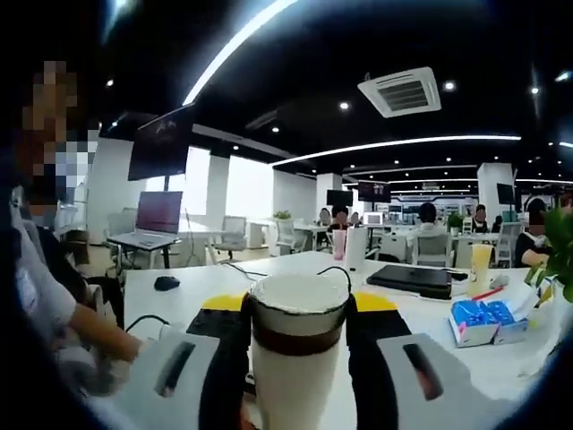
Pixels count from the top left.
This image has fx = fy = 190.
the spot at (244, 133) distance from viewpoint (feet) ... 13.0
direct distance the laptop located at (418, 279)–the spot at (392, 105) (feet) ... 8.1
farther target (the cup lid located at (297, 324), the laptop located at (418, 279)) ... laptop
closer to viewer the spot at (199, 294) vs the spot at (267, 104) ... spot at (199, 294)
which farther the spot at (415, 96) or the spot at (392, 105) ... spot at (392, 105)
